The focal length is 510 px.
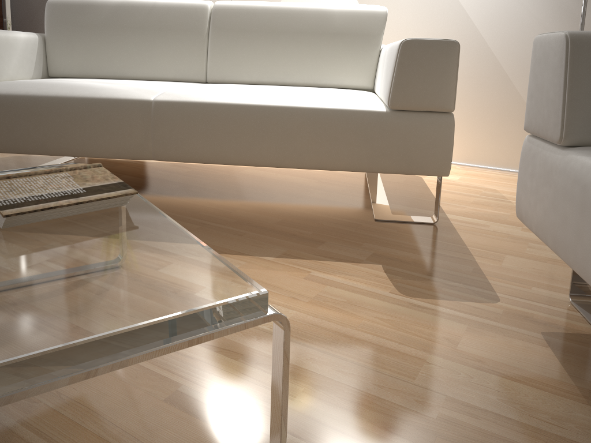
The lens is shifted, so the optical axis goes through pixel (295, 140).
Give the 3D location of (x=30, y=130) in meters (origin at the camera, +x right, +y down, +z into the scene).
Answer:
(-0.81, -0.03, 1.54)

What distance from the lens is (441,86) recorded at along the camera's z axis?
4.62 feet

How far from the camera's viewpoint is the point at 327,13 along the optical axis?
81.1 inches

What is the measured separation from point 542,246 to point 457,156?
115 cm

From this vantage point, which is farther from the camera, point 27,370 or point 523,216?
point 523,216

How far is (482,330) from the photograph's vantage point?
0.99 metres

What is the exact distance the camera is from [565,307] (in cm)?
109

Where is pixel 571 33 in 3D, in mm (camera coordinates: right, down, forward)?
(481, -187, 882)

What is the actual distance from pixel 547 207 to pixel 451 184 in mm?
1267

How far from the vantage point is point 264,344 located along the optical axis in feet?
3.01

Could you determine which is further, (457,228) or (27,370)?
(457,228)

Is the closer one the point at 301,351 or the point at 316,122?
the point at 301,351

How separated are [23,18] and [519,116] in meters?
3.95

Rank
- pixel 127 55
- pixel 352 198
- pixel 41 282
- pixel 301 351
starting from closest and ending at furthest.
pixel 41 282
pixel 301 351
pixel 352 198
pixel 127 55

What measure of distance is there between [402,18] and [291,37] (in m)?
0.84

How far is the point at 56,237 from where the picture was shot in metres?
0.72

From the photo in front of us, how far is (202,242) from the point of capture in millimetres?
721

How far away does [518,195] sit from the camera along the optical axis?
3.51ft

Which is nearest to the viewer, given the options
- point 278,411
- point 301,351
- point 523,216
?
point 278,411

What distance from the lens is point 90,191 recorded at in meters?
0.83

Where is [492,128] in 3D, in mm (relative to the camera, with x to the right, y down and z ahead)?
(964, -58, 2472)

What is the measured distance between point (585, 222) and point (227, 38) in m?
1.58

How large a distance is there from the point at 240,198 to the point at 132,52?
2.60 ft
